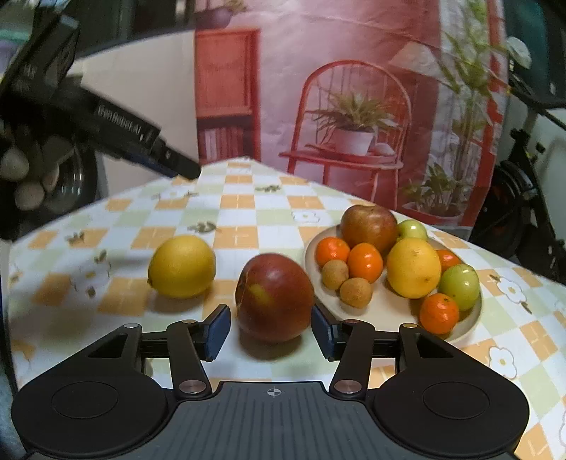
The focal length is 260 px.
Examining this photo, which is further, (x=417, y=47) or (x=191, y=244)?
(x=417, y=47)

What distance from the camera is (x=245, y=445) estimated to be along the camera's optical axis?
4.0 centimetres

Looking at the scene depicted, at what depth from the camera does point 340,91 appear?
73.0cm

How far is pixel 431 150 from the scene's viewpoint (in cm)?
82.9

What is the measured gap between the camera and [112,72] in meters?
0.867

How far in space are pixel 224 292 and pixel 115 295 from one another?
0.115 metres

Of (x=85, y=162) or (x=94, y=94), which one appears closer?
(x=94, y=94)

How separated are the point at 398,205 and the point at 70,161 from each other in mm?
1467

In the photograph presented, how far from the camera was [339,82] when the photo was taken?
28.06 inches

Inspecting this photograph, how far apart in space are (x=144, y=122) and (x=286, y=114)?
72.8 centimetres

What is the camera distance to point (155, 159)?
18.7 centimetres

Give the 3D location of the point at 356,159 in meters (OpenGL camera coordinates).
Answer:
(0.301, 0.310, -0.862)

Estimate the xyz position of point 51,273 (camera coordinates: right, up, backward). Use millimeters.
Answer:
(-280, -33, -250)

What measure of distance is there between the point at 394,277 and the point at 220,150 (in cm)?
75.9

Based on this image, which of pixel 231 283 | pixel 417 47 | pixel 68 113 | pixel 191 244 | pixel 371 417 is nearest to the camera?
pixel 371 417

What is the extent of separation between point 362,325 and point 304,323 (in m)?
0.098

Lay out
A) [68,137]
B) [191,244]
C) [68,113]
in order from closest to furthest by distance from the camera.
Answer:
[68,113] < [68,137] < [191,244]

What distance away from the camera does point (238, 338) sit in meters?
0.204

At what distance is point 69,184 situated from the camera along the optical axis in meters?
0.963

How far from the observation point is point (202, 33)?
1.995ft

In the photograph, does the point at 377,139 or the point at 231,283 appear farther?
the point at 377,139

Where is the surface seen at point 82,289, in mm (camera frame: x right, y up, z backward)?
(-207, -46, -235)

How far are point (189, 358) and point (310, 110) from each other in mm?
860
